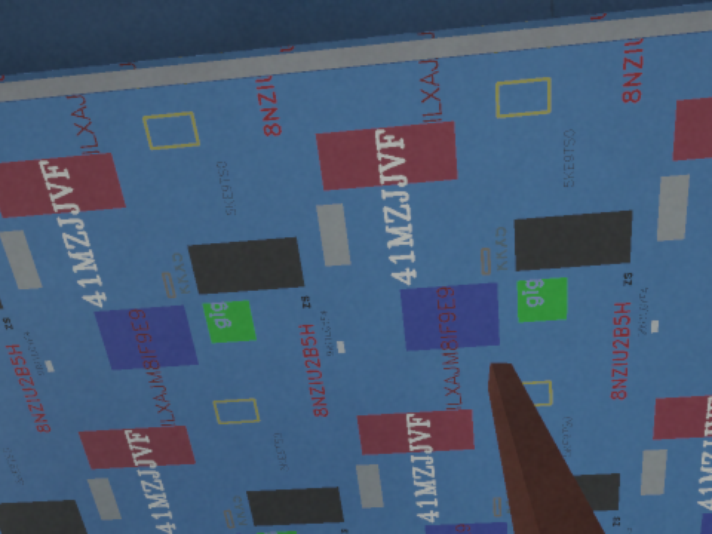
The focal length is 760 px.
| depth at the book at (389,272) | 6.1 in. |
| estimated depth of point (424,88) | 5.5 in. |
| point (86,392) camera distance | 6.9 in. |
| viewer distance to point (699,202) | 5.7 in. |
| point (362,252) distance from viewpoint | 6.1 in. |
